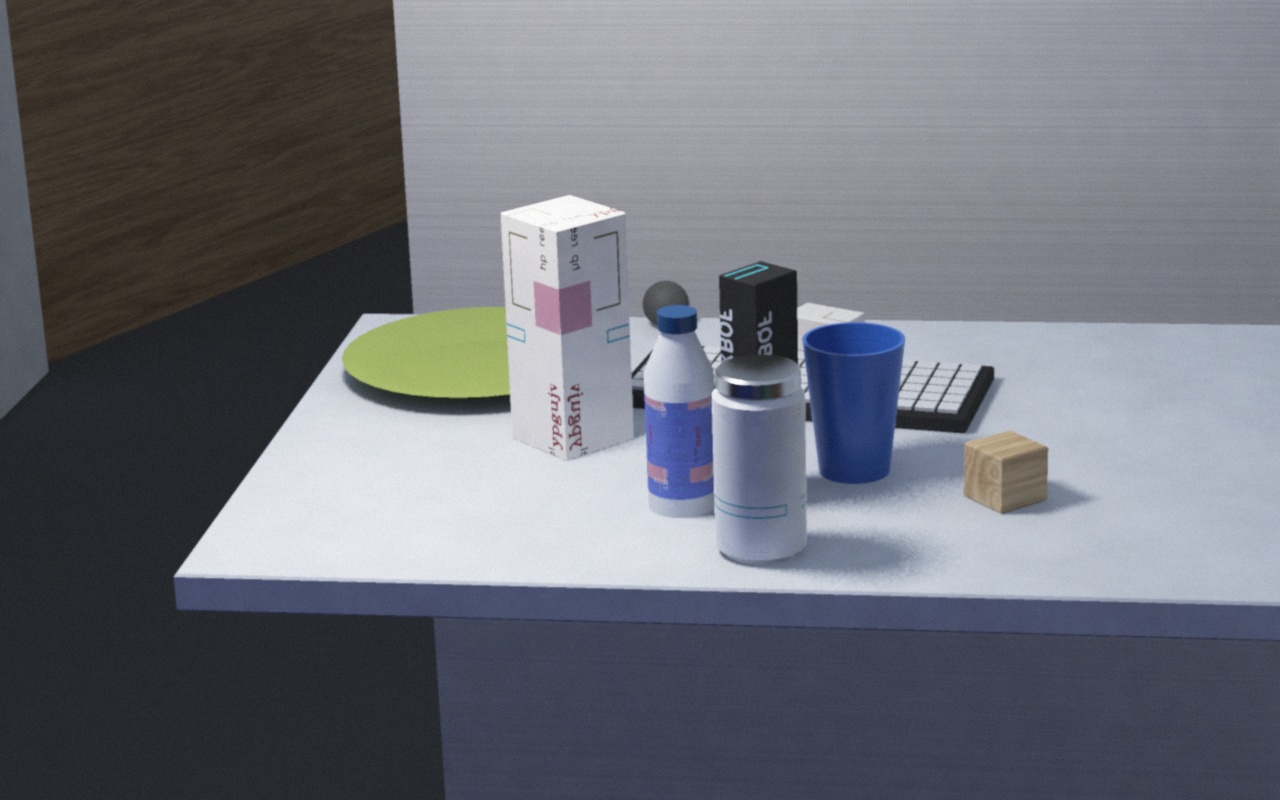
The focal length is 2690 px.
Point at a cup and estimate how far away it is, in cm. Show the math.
Position in the image: (854, 397)
Endpoints: (853, 322), (853, 483)
Size in pixels = 483 − 322 = 161 px
True size ≈ 12.9 cm
Distance = focal length × true size ÷ size in pixels = 2690 × 12.9 ÷ 161 = 215.5 cm
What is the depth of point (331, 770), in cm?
359.3
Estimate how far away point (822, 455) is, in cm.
209.8
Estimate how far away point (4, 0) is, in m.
4.874
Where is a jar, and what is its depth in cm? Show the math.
Position in the image: (759, 459)
Endpoints: (758, 354), (760, 563)
Size in pixels = √((760 − 758)² + (563 − 354)²) = 209 px
True size ≈ 15.1 cm
Distance = focal length × true size ÷ size in pixels = 2690 × 15.1 ÷ 209 = 194.3 cm
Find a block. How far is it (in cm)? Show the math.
Position in the image: (1005, 471)
Endpoints: (964, 472), (1047, 472)
Size in pixels = 1047 − 964 = 83 px
True size ≈ 6.2 cm
Distance = focal length × true size ÷ size in pixels = 2690 × 6.2 ÷ 83 = 200.9 cm
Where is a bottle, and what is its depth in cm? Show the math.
Position in the image: (679, 418)
Endpoints: (678, 305), (680, 517)
Size in pixels = √((680 − 678)² + (517 − 305)²) = 212 px
True size ≈ 16.3 cm
Distance = focal length × true size ÷ size in pixels = 2690 × 16.3 ÷ 212 = 206.8 cm
